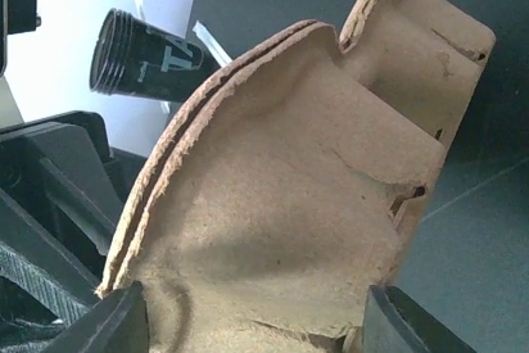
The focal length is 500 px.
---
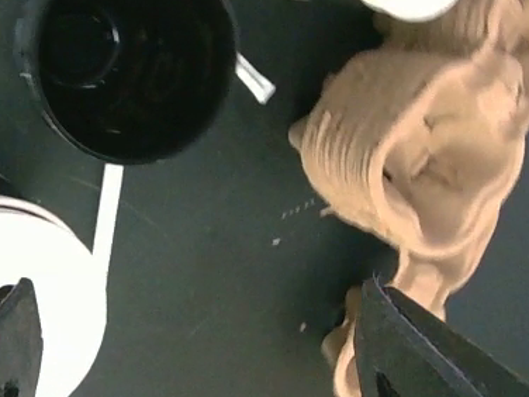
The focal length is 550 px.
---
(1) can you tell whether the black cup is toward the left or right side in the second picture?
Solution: left
